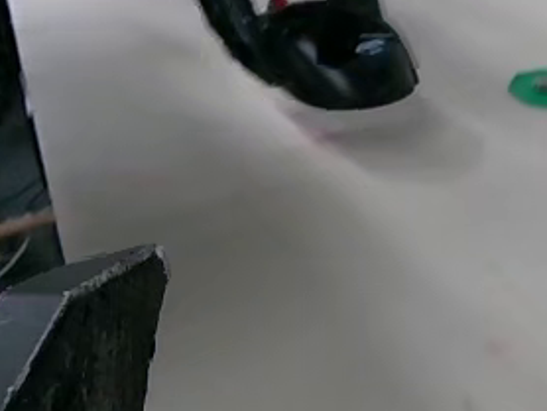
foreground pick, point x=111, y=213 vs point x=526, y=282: point x=526, y=282
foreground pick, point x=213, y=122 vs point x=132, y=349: point x=132, y=349
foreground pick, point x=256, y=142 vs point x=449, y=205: point x=449, y=205
